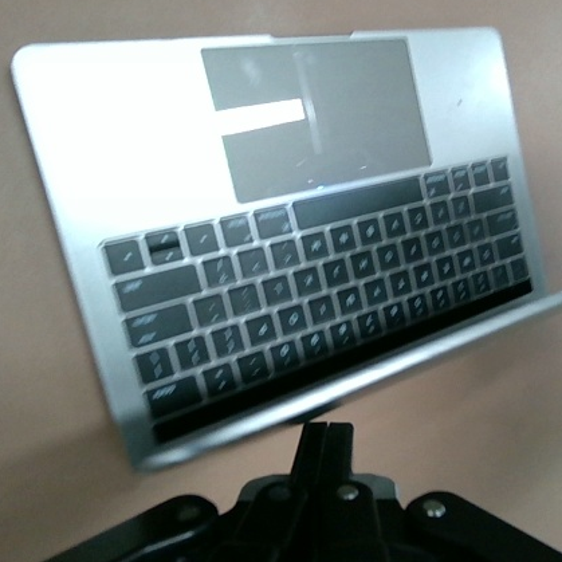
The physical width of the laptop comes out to 21.3 cm.
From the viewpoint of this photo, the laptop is 29.6 cm away.
